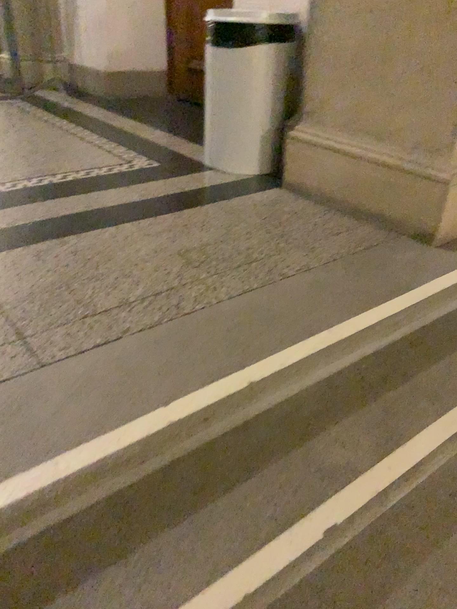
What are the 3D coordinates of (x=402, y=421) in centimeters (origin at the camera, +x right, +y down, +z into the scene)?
(46, 32, 131)

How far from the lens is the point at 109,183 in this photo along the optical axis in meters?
2.43

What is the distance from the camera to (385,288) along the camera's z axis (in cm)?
161

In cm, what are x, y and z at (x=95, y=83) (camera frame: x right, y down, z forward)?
(-117, -189, 445)

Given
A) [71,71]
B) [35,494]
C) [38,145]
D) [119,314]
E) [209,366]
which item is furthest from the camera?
[71,71]

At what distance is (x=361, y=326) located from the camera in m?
1.42

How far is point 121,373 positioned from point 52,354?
198mm

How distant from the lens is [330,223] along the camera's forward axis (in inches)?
81.1

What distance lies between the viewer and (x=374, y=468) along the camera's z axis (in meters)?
1.18

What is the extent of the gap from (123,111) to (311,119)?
217 cm

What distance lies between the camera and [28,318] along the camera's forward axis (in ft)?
4.58

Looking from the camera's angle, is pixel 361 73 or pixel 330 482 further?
pixel 361 73

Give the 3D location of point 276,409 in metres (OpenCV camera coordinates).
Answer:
(0.13, 0.30, 1.35)

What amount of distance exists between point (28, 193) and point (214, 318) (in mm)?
1325

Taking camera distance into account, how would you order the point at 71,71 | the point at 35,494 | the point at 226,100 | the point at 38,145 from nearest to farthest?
the point at 35,494 → the point at 226,100 → the point at 38,145 → the point at 71,71

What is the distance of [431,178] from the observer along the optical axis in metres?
1.80

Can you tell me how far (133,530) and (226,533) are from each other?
19cm

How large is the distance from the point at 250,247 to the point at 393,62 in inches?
33.3

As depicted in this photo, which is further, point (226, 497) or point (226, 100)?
point (226, 100)

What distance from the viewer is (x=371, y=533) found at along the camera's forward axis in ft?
4.00

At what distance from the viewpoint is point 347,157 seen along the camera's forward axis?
2076 millimetres

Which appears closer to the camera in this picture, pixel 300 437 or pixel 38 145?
pixel 300 437

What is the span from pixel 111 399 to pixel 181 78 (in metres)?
3.83
